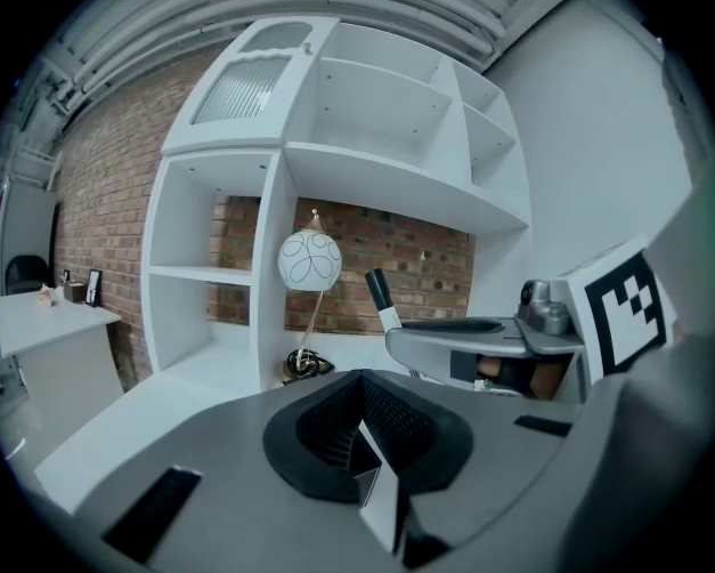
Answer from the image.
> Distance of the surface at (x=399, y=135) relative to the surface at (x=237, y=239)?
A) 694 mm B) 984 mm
A
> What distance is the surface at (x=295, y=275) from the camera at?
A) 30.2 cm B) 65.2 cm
A
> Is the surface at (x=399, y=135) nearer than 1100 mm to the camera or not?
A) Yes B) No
A
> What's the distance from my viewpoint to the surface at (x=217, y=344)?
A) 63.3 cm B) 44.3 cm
B
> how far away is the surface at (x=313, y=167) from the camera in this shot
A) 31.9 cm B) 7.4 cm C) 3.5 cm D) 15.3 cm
A
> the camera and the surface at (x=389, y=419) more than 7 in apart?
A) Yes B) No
B
